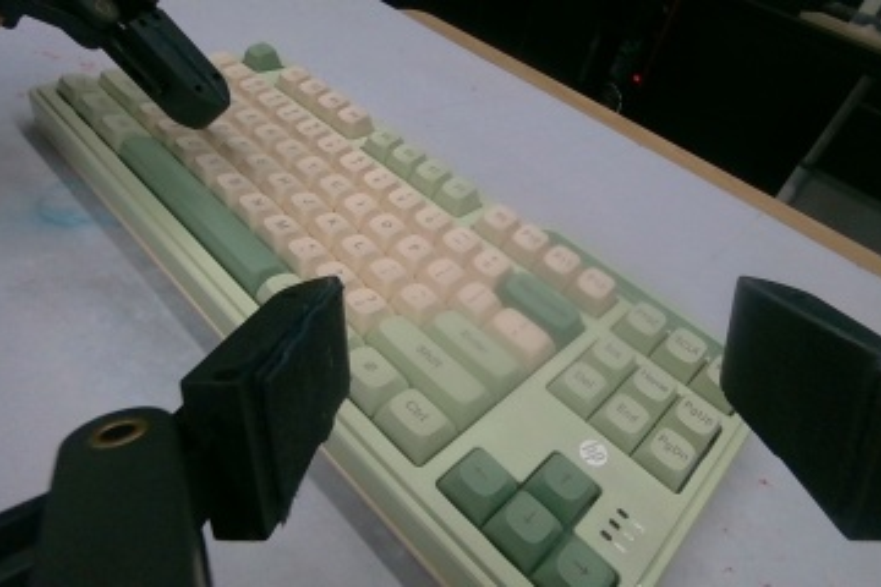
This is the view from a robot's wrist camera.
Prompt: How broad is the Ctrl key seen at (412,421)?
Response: around 0.022 m

